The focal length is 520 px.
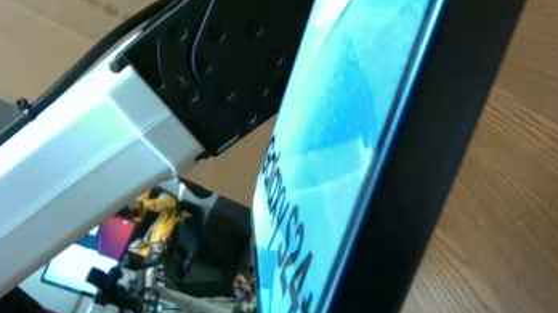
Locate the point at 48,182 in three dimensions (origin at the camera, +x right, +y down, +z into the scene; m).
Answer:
(-0.103, 0.011, 0.234)

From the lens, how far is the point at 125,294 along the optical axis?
8.120 feet

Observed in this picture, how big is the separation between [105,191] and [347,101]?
193mm

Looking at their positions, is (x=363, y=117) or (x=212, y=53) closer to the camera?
(x=363, y=117)

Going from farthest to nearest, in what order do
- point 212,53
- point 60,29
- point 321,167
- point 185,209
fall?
point 185,209, point 60,29, point 212,53, point 321,167

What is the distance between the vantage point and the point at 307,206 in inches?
2.78

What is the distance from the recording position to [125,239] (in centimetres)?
290.1

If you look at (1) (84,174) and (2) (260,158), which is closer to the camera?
(1) (84,174)

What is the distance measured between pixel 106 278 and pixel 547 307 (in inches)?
90.63

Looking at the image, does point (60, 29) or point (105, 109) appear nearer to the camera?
point (105, 109)

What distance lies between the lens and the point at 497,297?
18.72 inches

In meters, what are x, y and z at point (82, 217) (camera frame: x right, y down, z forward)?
(-0.091, 0.028, 0.243)

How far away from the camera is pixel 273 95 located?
213 mm

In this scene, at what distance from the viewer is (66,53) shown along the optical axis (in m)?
0.788

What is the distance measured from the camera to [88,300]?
107.39 inches

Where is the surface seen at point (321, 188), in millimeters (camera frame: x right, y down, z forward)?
(5, 4, 66)

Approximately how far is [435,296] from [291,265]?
53.5cm

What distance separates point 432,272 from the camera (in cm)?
58.1

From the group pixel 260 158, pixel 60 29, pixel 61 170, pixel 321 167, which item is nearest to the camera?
pixel 321 167

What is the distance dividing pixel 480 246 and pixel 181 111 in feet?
1.340

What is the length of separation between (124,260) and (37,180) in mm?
2654

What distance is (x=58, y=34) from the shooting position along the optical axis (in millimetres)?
776
